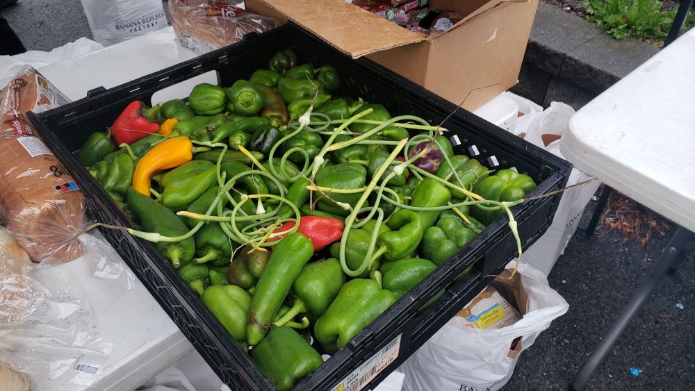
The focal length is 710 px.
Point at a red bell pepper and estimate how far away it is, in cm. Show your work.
Location: (315, 230)
Edge pixels: (274, 230), (342, 230)
Span in pixels = 342 - 274 = 68 px
True span ≈ 9.0 cm
Distance from the camera = focal length × true span / span in pixels = 710 × 9.0 / 68 = 94.0 cm
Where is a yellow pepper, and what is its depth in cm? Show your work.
Location: (161, 161)
Edge pixels: (133, 184), (190, 139)
Span in pixels = √((190 - 133)² + (184 - 139)²) = 73 px
True span ≈ 10.7 cm
Distance from the camera = focal length × true span / span in pixels = 710 × 10.7 / 73 = 104.1 cm
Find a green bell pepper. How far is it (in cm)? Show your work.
Location: (276, 283)
Edge pixels: (249, 343), (300, 233)
Span in pixels = √((300 - 249)² + (343 - 233)²) = 121 px
True span ≈ 14.7 cm
Distance from the camera = focal length × true span / span in pixels = 710 × 14.7 / 121 = 86.3 cm
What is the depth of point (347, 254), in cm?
92.3
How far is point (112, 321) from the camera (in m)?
0.908
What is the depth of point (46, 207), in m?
0.945
